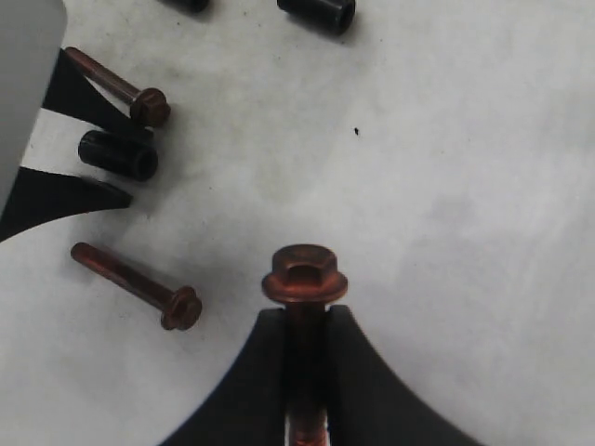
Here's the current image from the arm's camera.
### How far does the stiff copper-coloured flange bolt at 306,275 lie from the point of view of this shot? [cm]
10.2

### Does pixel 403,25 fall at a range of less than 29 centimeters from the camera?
Yep

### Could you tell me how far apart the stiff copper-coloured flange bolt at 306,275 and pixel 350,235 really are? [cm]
10.0

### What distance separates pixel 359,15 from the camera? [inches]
8.5

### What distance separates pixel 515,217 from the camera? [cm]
18.6

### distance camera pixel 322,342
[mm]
104

